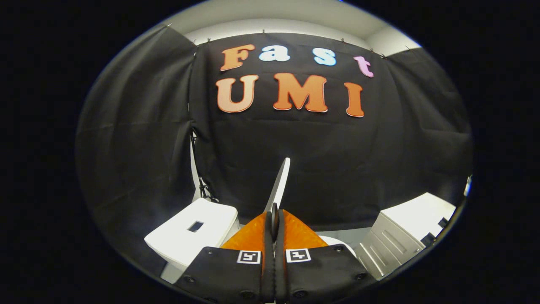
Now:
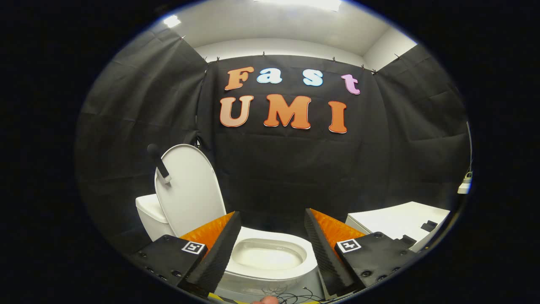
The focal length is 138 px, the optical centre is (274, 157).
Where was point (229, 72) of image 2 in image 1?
[224, 52]
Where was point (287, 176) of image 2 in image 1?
[304, 166]
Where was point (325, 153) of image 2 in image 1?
[343, 140]
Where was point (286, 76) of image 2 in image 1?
[294, 54]
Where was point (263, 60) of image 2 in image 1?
[264, 37]
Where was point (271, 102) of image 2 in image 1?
[281, 82]
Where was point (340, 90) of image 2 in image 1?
[354, 71]
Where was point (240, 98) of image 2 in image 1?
[241, 78]
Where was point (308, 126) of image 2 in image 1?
[324, 108]
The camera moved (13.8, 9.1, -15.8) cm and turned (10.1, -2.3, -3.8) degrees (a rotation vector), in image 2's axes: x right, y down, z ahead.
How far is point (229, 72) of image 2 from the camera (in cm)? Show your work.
In image 1: (224, 52)
Lens distortion: too large to triangulate
Estimated depth ≈ 118.3 cm
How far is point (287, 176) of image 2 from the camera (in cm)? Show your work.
In image 1: (304, 166)
Lens distortion: small
Corrected for the turn = (304, 166) rotated by (-10.1, 2.3, 3.8) degrees = (309, 193)
Disparity in x = 309 - 287 = 22 px
Pixels from centre = 309 - 274 = 35 px
Depth = (focal length * move right - pixels from centre * move ahead) / disparity = (138 * 13.8 - 35 * (-15.8)) / 22 = (1904.4 - (-553)) / 22 = 2457.4 / 22 = 111.7 cm
